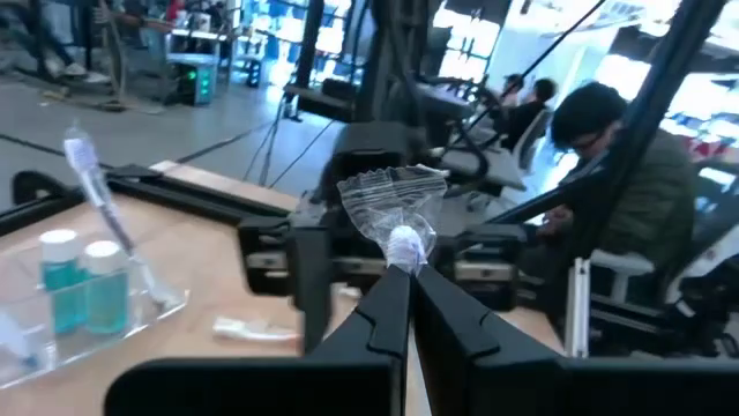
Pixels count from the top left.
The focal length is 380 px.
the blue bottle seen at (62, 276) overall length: 8.9 cm
